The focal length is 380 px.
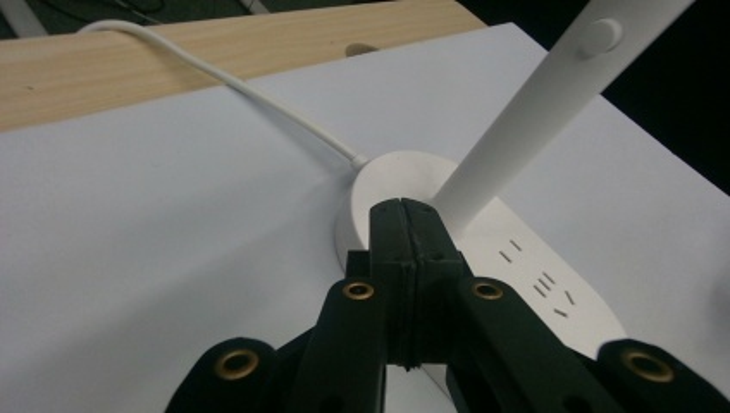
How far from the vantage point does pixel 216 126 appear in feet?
0.727

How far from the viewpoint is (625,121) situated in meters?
0.429

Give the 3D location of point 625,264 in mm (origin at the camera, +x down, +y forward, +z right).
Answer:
(43, 281, 198)

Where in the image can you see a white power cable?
[231,85]

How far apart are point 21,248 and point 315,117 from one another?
0.168 metres

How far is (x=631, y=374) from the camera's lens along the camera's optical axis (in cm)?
5.4

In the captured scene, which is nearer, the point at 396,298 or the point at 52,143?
the point at 396,298

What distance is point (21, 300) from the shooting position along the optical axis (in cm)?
14.2

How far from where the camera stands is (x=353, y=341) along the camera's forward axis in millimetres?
57

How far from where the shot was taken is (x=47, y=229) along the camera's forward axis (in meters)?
0.159

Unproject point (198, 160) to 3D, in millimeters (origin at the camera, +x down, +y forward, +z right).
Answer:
(-25, 204, -91)

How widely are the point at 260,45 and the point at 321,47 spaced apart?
0.187 feet

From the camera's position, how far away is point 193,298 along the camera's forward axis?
0.536 ft

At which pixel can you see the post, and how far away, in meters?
(525, 110), 0.134 meters

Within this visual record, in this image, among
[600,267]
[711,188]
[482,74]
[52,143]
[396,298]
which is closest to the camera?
[396,298]

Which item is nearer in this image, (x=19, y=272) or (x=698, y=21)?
(x=19, y=272)

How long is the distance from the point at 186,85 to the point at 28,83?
8.5cm

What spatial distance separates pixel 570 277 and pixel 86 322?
0.761 feet

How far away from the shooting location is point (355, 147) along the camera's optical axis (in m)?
0.252
